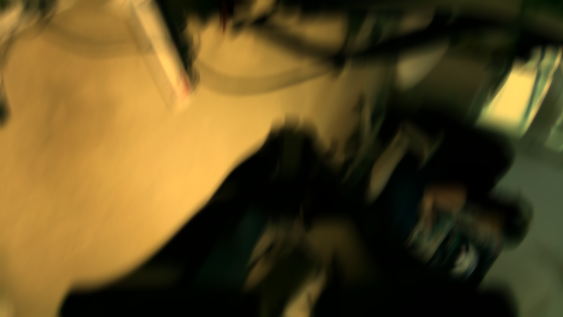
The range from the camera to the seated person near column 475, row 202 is 1.4 metres.
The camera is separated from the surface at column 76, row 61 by 0.6 metres.
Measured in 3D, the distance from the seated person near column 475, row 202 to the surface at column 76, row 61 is 1.8 metres.
